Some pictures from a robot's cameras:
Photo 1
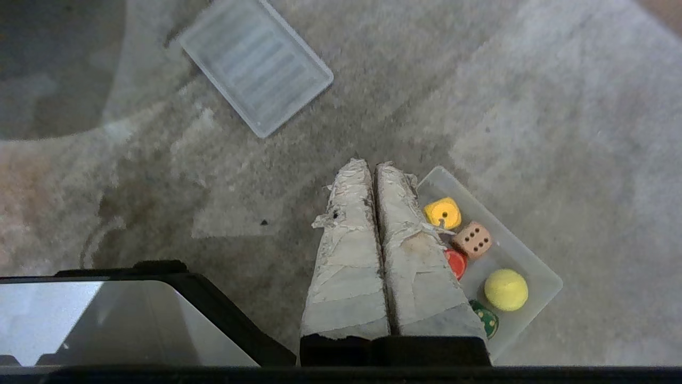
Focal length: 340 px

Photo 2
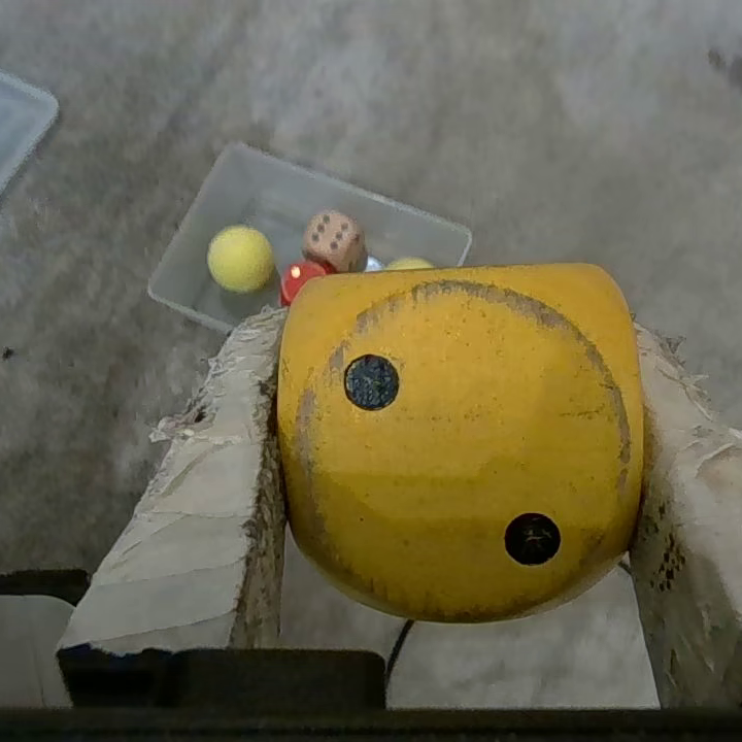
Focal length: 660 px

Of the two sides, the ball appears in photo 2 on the left.
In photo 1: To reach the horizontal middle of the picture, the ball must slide left.
